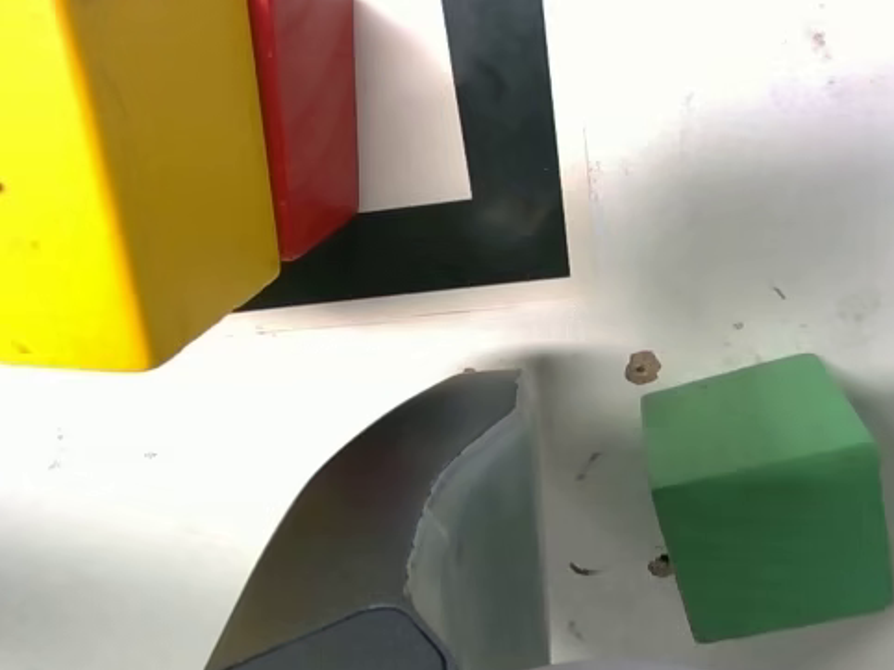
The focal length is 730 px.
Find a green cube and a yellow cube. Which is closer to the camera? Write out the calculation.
Green cube: pixel (761, 456), depth ≈ 13.0 cm
Yellow cube: pixel (108, 215), depth ≈ 7.4 cm
Compare the depths: 7.4 < 13.0
Answer: yellow cube
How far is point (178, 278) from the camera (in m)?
0.086
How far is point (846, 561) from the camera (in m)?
0.134
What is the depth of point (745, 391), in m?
0.151
